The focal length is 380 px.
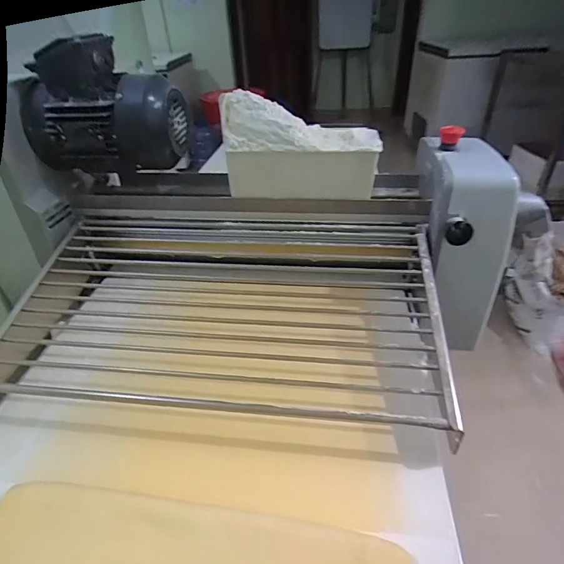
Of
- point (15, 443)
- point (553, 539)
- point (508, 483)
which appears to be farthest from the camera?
point (508, 483)

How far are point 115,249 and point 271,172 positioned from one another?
0.308 m

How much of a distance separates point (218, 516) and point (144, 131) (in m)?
0.570

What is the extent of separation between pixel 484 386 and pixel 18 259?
6.108ft

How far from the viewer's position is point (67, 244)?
0.690 m

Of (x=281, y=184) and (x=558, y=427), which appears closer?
(x=281, y=184)

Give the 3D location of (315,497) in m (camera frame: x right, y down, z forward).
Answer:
(0.038, 0.245, 0.431)

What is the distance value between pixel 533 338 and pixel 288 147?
5.855ft

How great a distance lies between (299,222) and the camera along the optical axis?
2.262 feet

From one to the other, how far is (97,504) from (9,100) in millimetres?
626

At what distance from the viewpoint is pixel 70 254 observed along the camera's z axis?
671mm

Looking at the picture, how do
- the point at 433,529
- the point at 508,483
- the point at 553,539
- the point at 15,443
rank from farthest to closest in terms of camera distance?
the point at 508,483, the point at 553,539, the point at 15,443, the point at 433,529

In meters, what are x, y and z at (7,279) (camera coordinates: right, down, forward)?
(-0.547, -0.004, 0.752)

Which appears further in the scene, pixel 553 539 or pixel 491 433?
pixel 491 433

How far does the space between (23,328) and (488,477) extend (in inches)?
69.78

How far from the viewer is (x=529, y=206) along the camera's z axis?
665 mm

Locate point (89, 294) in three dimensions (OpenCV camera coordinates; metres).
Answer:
(-0.309, 0.020, 0.606)

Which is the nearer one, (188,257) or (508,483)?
(188,257)

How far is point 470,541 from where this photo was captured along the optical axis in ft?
4.806

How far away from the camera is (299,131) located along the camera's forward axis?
2.000 ft

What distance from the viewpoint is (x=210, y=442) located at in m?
0.492

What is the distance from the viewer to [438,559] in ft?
1.225

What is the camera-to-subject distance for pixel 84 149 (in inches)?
25.26
